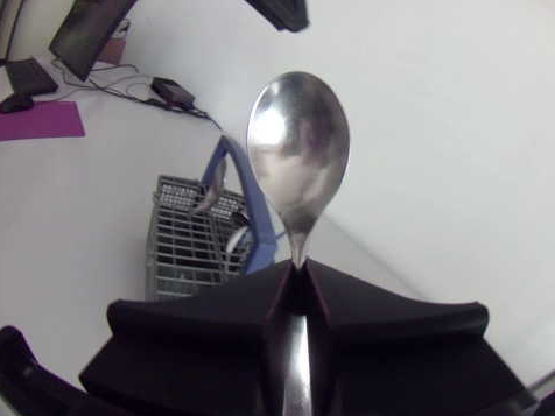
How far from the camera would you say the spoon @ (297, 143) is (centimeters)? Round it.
9
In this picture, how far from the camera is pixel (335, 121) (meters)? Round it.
0.09
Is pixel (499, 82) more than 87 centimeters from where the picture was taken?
no
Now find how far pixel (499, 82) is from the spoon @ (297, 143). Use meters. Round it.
0.73
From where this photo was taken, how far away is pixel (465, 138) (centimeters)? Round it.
54
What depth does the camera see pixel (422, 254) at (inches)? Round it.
26
